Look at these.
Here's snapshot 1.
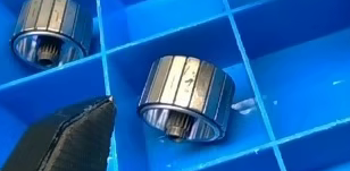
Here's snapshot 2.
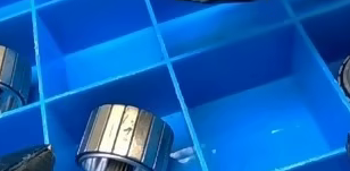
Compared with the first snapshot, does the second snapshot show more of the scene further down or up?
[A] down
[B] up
B
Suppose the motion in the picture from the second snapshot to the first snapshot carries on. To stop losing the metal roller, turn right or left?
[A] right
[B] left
A
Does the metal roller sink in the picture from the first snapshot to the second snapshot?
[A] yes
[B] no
A
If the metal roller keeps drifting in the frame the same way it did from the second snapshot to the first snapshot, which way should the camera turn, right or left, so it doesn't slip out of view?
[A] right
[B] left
A
